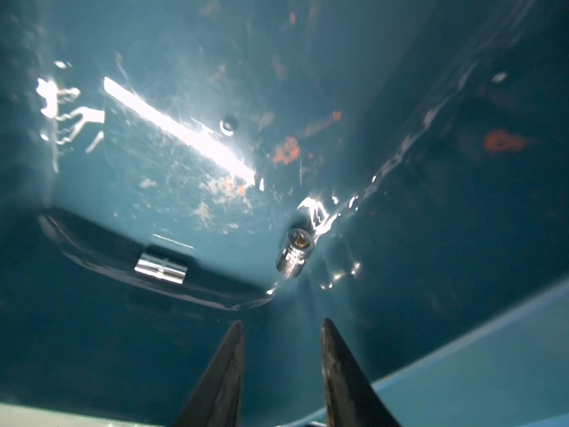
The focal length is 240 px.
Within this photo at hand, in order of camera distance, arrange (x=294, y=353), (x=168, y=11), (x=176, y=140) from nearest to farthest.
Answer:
(x=168, y=11) → (x=176, y=140) → (x=294, y=353)

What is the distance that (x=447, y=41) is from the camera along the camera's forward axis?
0.086 metres

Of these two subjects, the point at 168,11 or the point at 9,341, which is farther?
the point at 9,341

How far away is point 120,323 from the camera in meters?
0.128

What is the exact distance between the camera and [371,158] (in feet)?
0.361

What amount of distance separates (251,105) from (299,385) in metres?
0.121

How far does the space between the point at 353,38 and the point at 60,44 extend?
10.1 cm

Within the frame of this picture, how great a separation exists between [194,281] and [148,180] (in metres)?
0.066

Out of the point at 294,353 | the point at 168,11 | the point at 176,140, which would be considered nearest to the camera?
the point at 168,11

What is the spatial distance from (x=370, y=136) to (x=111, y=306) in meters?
0.153

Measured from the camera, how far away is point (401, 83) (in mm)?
93

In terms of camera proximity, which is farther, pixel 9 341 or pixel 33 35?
pixel 9 341

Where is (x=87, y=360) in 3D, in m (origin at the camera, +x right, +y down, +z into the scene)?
(-0.093, 0.064, 0.113)

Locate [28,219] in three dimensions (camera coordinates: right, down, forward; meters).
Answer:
(-0.124, 0.003, 0.113)

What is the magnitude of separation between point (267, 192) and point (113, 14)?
8.1 cm

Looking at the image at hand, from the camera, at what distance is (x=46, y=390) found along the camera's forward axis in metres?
0.101

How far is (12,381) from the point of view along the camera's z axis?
0.318 feet

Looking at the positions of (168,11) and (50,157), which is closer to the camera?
(168,11)

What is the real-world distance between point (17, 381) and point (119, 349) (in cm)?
3.5

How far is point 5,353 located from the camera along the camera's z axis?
99mm

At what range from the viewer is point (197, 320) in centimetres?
14.6

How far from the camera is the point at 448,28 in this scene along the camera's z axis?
0.084m

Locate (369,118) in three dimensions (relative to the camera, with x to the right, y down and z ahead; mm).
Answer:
(34, -36, 100)
